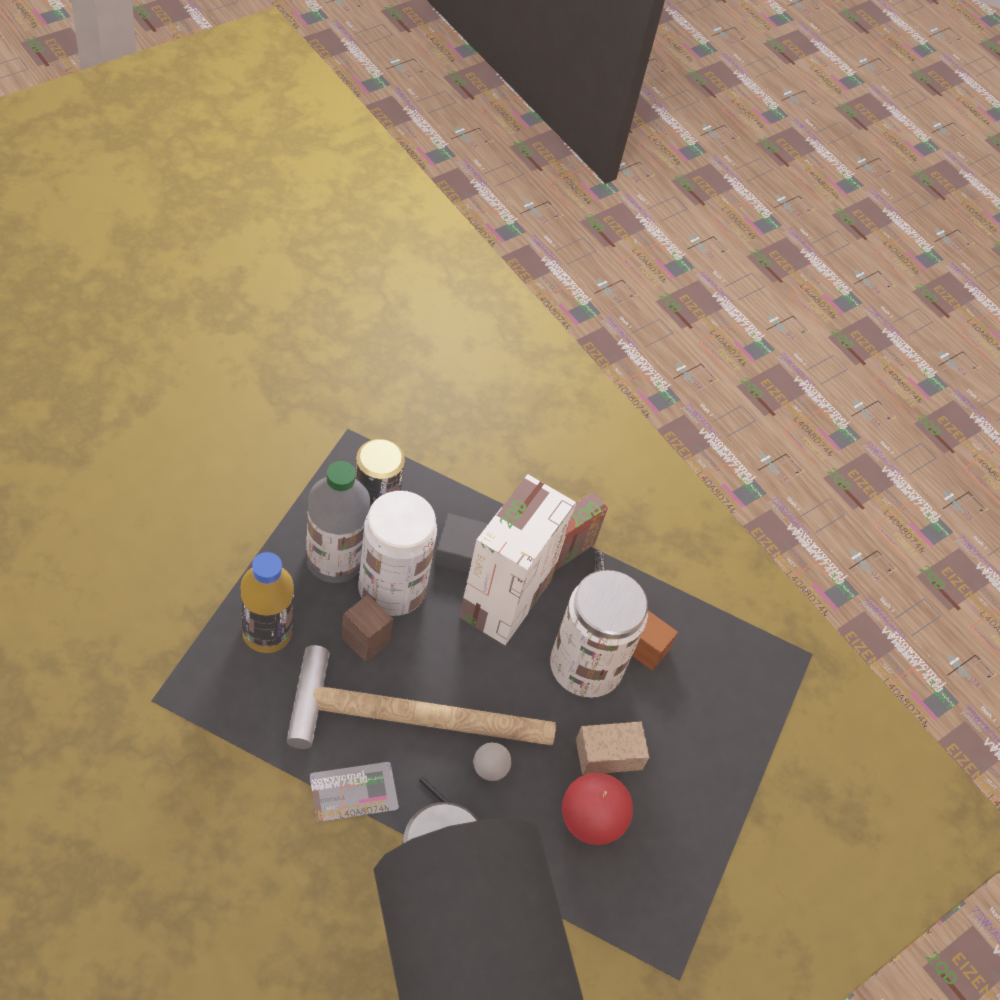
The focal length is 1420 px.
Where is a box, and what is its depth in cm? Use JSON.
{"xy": [612, 748], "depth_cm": 151.4}
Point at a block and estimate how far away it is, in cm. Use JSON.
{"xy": [458, 542], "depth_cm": 163.4}
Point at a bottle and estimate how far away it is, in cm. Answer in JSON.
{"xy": [336, 524], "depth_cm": 152.1}
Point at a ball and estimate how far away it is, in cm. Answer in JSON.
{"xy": [492, 761], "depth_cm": 148.5}
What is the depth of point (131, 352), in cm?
176.6
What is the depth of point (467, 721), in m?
1.522
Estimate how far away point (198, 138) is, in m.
1.989
